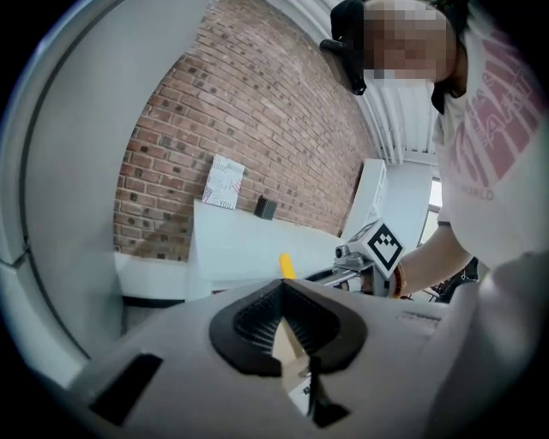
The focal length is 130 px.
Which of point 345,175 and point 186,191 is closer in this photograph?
point 186,191

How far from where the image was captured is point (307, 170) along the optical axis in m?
1.046

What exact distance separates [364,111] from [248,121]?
186.9 cm

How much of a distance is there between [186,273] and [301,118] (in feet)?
4.342

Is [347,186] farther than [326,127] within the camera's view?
Yes

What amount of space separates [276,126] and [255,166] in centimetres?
32.0

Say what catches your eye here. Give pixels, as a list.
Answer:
- yellow handle [287, 267]

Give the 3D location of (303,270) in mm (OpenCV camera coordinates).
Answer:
(57, 119, 288)

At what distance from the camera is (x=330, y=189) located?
52.45 inches

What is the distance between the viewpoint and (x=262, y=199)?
755mm

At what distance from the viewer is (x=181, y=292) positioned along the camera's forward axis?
24.93 inches

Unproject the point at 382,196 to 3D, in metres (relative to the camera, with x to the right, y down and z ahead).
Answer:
(1.674, -0.364, 1.778)

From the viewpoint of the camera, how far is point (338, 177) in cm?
136.6

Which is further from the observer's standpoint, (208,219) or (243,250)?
(208,219)

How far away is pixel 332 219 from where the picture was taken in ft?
5.053

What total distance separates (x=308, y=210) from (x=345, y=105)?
4.344 feet

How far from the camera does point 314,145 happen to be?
100.6cm

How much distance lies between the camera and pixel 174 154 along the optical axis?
19.28 inches
